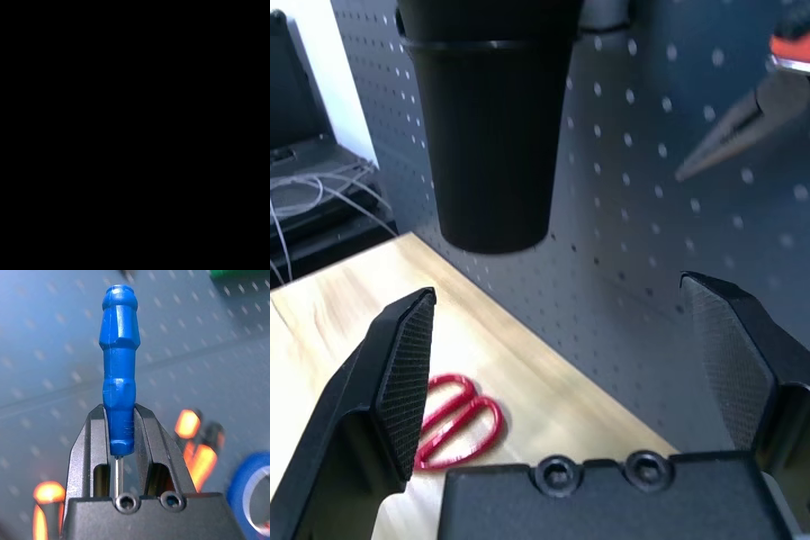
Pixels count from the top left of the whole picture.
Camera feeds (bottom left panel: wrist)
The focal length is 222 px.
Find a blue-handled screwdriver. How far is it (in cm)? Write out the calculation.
Location: (119, 370)
Edges: (103, 390), (135, 390)
Apparent span = 135 - 103 = 32 px
Actual span ≈ 1.8 cm
Depth = focal length × actual span / apparent span = 222 × 1.8 / 32 = 12.5 cm
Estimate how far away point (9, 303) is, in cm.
16.5
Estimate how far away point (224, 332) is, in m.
0.263
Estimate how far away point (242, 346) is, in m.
0.280
